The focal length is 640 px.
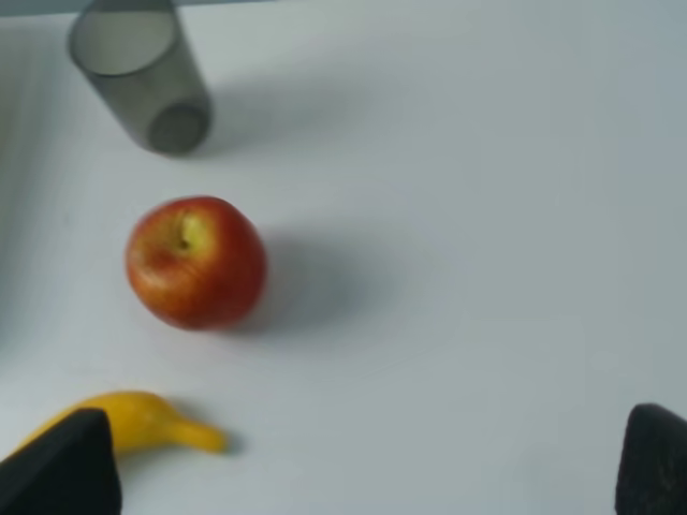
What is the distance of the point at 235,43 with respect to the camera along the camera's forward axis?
520 millimetres

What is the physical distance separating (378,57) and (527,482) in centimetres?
32.0

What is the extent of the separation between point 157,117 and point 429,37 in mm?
215

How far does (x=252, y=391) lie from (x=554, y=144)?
264 mm

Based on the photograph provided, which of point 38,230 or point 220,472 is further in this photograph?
point 38,230

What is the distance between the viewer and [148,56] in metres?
0.45

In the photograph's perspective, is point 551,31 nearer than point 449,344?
No

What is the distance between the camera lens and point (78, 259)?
1.499ft

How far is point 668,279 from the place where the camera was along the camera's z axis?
1.328 feet

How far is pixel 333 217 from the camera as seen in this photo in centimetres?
44.8

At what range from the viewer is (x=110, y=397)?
15.18 inches

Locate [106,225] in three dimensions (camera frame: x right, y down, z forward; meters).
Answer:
(-0.168, -0.026, 0.465)

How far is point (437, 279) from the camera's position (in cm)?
42.1

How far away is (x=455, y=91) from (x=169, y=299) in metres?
0.26

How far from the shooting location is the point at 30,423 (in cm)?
41.2

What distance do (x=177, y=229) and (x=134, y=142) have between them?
5.43 inches

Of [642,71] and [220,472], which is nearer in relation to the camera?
[220,472]

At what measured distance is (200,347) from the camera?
1.379 feet

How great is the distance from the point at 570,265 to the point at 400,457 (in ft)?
0.53

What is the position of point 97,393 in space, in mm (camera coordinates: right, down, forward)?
(-155, 84, 415)

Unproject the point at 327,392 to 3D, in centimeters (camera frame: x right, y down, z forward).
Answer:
(-0.8, 8.0, 39.9)
